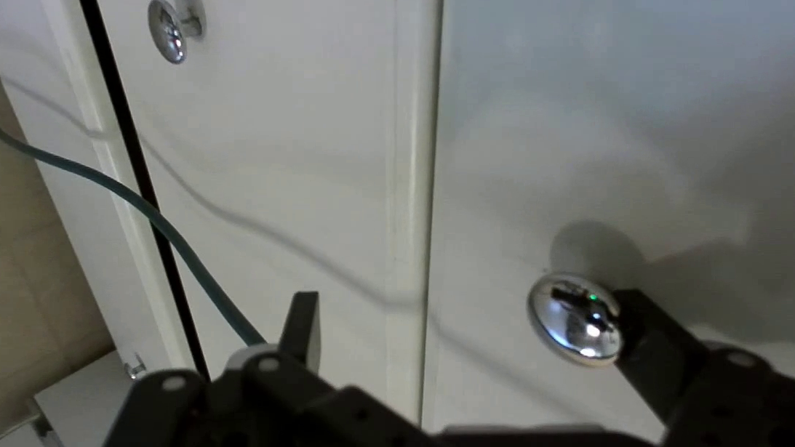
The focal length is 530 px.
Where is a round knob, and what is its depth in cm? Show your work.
Pixel: (574, 309)
Edge pixels: (529, 294), (622, 341)
Span in pixels = √((622 − 529)² + (341 − 294)²) = 104 px
True span ≈ 3.1 cm
Distance from the camera = focal length × true span ÷ span in pixels = 530 × 3.1 ÷ 104 = 15.8 cm
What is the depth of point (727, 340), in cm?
15.0
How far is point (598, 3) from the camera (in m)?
0.138
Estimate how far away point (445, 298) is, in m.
0.229
